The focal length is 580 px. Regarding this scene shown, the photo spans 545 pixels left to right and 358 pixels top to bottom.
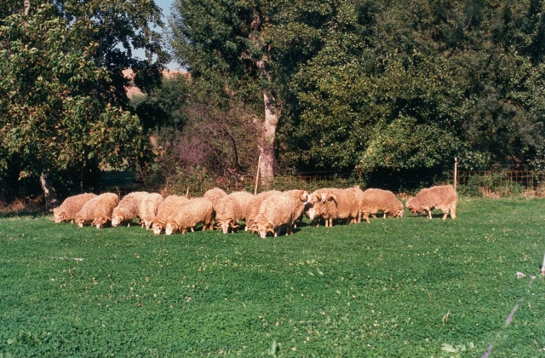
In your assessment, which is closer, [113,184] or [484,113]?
[484,113]

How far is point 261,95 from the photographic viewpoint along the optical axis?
1241 inches

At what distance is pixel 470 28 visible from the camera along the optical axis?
26.5 meters

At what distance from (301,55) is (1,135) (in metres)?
14.0

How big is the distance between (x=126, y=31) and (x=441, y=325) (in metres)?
22.4

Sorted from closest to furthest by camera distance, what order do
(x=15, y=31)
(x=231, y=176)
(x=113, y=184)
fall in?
(x=15, y=31), (x=231, y=176), (x=113, y=184)

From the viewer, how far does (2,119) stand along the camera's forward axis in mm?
22938

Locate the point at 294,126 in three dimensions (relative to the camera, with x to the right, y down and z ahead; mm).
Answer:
(1110, -2678, 29719)

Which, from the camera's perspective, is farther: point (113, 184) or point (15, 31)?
point (113, 184)

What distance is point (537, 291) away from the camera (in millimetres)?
9953

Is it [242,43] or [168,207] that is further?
[242,43]

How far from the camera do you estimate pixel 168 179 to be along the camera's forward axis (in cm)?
2673

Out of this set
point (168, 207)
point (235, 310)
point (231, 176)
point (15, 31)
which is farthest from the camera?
point (231, 176)

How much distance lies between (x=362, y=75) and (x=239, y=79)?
319 inches

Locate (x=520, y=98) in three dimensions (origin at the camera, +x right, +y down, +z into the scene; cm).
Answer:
(1119, -363, 2620)

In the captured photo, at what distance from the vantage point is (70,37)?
23.3 meters

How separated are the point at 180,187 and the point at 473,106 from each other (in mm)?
13597

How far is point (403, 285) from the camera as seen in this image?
1038 cm

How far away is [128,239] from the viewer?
15.9 m

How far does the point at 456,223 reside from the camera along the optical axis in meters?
18.6

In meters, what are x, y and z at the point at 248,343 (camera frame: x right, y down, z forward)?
(-0.33, 2.23, 7.86)

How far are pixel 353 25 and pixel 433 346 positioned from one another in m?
21.7

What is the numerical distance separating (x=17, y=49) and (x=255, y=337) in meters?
18.9
